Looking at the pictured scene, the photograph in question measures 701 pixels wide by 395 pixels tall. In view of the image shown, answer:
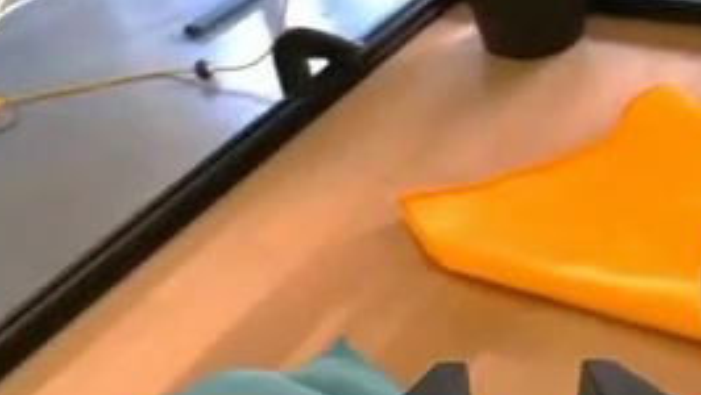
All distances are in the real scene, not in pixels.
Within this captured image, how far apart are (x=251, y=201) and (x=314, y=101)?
0.12 meters

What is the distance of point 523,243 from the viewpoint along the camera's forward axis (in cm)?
47.5

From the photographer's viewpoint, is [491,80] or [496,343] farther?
[491,80]

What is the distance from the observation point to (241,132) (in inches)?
25.24

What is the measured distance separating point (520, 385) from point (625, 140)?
19.5 centimetres

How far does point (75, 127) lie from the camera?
8.939ft

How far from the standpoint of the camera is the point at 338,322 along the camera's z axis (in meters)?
0.48

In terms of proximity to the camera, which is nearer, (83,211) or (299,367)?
(299,367)

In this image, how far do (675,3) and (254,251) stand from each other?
0.40m

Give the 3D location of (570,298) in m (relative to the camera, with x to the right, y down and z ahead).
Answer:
(0.116, 0.053, 0.436)

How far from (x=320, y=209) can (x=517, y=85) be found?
190 millimetres

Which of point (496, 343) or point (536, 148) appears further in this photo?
point (536, 148)

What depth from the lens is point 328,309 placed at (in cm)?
48.7

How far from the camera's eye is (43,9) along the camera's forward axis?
3.63 meters

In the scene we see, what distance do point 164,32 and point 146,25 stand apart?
141 mm

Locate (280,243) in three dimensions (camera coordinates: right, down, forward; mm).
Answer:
(-43, 30, 547)

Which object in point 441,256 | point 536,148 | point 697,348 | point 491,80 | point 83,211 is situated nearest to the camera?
point 697,348

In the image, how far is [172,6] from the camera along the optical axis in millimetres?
3419

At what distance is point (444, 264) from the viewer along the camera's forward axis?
0.49 m

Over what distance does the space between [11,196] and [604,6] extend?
2089mm

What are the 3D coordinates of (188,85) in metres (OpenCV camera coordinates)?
(-0.510, -0.352, 2.833)

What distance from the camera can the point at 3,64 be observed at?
10.640 ft

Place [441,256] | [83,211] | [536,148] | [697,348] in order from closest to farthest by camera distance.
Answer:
[697,348]
[441,256]
[536,148]
[83,211]
